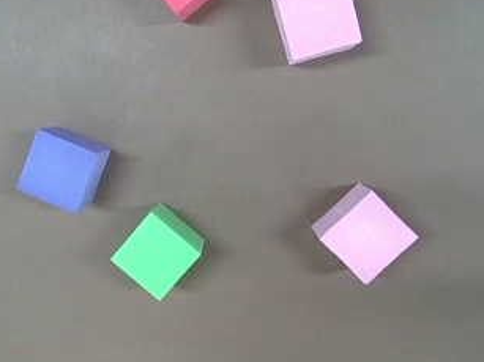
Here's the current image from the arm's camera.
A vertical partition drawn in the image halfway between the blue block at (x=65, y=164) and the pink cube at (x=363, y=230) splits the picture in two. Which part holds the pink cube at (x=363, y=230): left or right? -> right
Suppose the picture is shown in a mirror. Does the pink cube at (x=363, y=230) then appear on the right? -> no
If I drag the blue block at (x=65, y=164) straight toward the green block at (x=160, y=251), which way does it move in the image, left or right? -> right
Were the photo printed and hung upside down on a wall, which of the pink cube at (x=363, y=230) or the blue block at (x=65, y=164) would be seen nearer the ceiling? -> the pink cube
